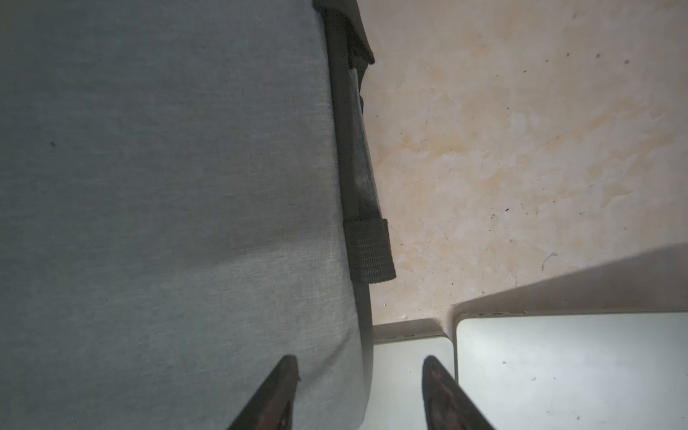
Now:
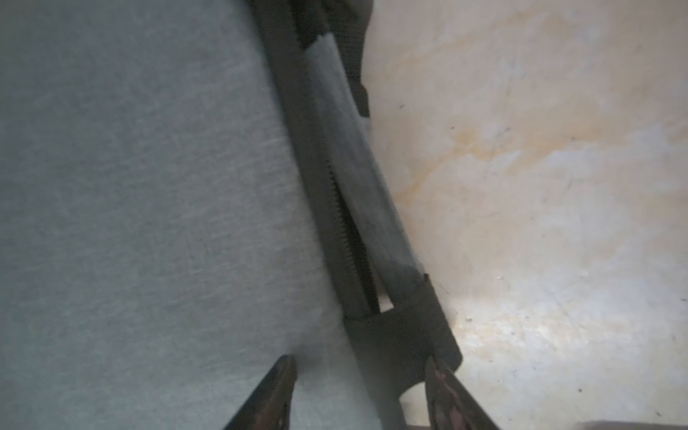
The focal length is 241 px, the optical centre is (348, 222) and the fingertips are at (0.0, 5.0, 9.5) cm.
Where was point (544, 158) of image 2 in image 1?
[440, 156]
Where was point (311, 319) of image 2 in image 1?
[326, 217]
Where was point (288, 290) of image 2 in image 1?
[315, 195]
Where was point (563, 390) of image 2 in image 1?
[444, 284]
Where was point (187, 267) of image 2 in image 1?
[247, 170]
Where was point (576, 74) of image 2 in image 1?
[452, 122]
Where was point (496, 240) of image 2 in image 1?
[417, 196]
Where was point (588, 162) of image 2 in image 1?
[456, 162]
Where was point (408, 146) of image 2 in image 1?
[378, 138]
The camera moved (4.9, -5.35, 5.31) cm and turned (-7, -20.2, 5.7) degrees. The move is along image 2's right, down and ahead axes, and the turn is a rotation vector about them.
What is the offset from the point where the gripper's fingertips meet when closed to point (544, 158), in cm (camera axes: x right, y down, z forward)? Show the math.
Same point in image 1: (440, 156)
Lens distortion: small
With the camera's turn undone = (440, 156) rotated by (7, 20.2, -5.7) degrees = (555, 86)
Disparity in y = 86 - 158 = -72 px
Pixels from centre = 86 - 222 = -136 px
Depth = (focal length * move down - pixels from centre * move ahead) / disparity = (241 * (-5.35) - (-136) * 5.31) / (-72) = (-1289.35 - (-722.16)) / (-72) = -567.19 / (-72) = 7.9 cm
Right of the camera = (x - centre x) * depth / focal length = (544 - 348) * 7.9 / 241 = 6.4 cm
Down from the camera = (y - centre y) * depth / focal length = (158 - 222) * 7.9 / 241 = -2.1 cm
From the fingertips = (right, down, depth) - fingertips = (6.4, -2.1, 7.9) - (0.0, 5.0, 9.5) = (6.4, -7.1, -1.6) cm
If I closed now, would that point be between the fingertips? no
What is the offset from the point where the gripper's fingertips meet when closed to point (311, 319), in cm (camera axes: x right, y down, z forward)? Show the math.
Same point in image 1: (326, 217)
Lens distortion: small
With the camera's turn undone = (326, 217) rotated by (7, 20.2, -5.7) degrees = (411, 184)
Disparity in y = 184 - 319 = -135 px
Pixels from centre = 184 - 222 = -38 px
Depth = (focal length * move down - pixels from centre * move ahead) / disparity = (241 * (-5.35) - (-38) * 5.31) / (-135) = (-1289.35 - (-201.78)) / (-135) = -1087.57 / (-135) = 8.1 cm
Right of the camera: about -1.3 cm
Down from the camera: about 3.0 cm
From the fingertips = (right, down, depth) - fingertips = (-1.3, 3.0, 8.1) - (0.0, 5.0, 9.5) = (-1.3, -2.0, -1.4) cm
If I closed now, would that point be between the fingertips? no
